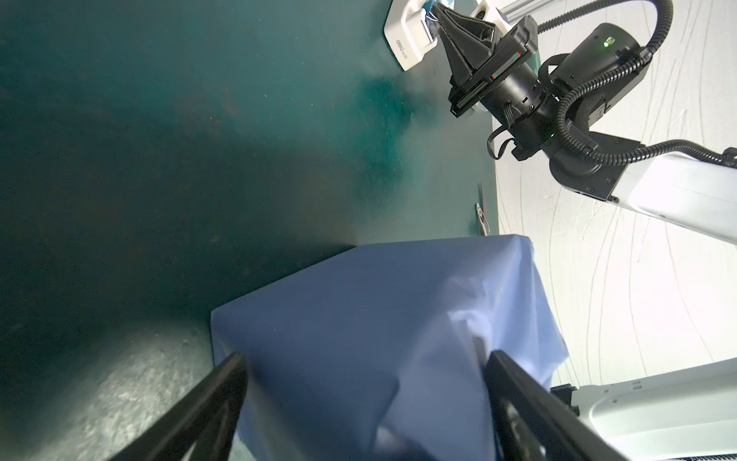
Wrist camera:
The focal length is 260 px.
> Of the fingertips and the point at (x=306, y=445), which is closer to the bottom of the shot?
The point at (x=306, y=445) is nearer the bottom of the shot than the fingertips.
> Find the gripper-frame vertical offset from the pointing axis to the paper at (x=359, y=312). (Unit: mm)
You need 10 mm up.
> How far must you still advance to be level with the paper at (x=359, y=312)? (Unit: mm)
Roughly 18 mm ahead of the tips.
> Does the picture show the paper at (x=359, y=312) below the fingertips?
No.
